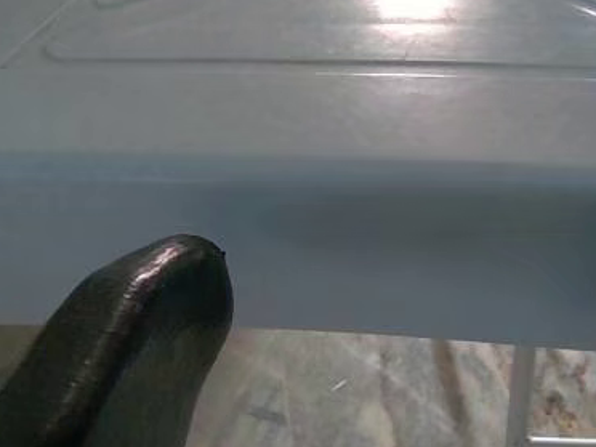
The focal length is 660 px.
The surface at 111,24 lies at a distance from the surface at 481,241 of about 100 millimetres.
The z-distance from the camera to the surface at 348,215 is 103 millimetres.
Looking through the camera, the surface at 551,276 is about 100 millimetres away.
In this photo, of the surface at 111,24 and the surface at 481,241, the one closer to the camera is the surface at 481,241.
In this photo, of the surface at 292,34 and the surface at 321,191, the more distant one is the surface at 292,34.
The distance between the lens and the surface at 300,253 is 110 millimetres.
